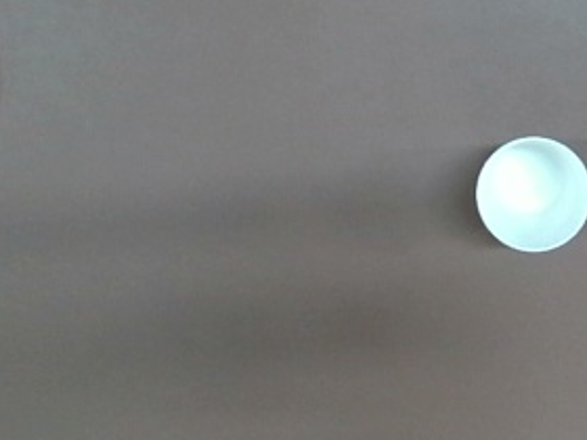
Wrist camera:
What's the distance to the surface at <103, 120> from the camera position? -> 0.667 metres
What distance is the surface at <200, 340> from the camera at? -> 0.684 metres
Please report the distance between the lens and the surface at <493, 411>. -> 0.638 metres
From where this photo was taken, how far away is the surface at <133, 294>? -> 0.689 metres
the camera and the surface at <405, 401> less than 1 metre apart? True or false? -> true
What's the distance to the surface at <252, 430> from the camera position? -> 0.688 metres
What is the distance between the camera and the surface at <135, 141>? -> 0.665 metres
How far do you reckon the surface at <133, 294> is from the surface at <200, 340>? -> 0.066 metres
